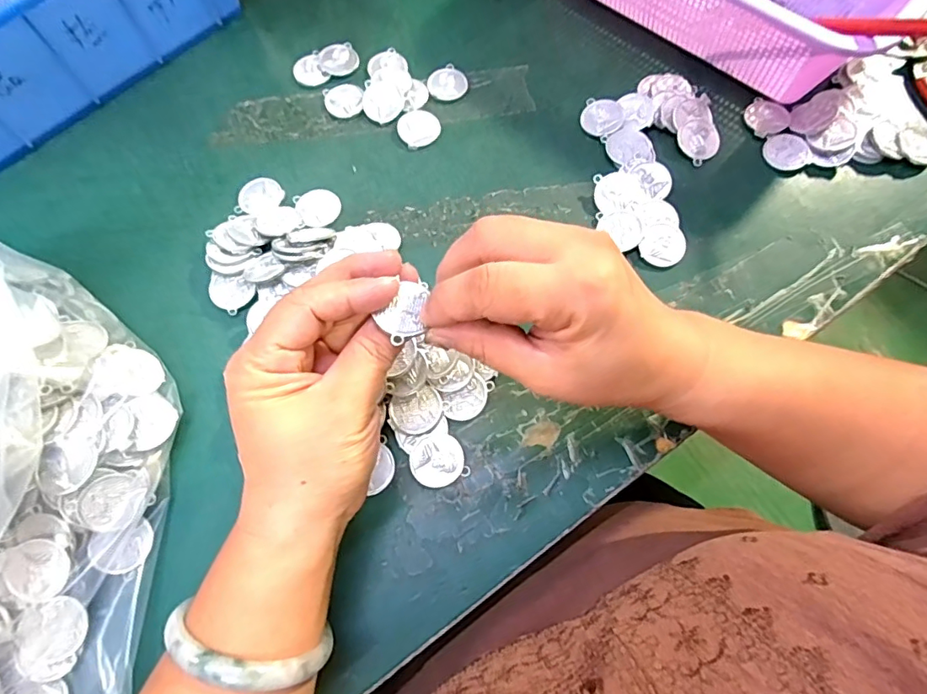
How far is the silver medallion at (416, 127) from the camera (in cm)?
37.2
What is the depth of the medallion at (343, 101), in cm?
38.4
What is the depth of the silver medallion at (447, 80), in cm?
38.5
